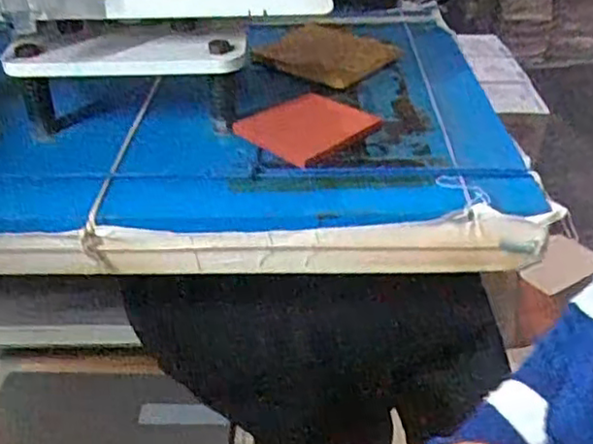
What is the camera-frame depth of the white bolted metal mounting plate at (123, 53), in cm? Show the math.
Opposite edges: (3, 53), (247, 48)
Physical size across the view ≈ 18.3 cm
Apparent size = sqrt((247 - 3)^2 + (53 - 48)^2) = 244 px
Focal length ≈ 670 px
Distance = focal length * physical size / apparent size = 670 * 18.3 / 244 = 50.2 cm
